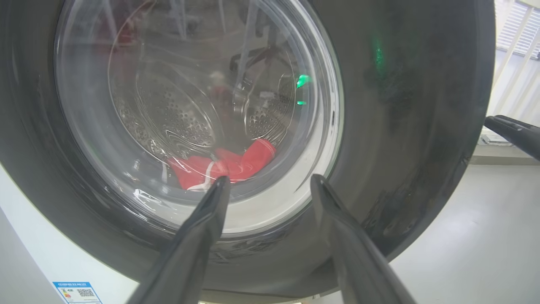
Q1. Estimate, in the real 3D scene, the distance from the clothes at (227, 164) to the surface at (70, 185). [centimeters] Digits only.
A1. 21.4

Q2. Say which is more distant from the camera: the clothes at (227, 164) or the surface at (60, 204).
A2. clothes at (227, 164)

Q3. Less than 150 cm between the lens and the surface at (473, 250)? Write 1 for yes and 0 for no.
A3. 1

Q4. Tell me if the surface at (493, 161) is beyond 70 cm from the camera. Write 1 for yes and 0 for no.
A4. 1

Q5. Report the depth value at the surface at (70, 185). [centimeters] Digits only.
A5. 24.6

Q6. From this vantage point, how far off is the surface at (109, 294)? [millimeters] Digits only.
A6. 374

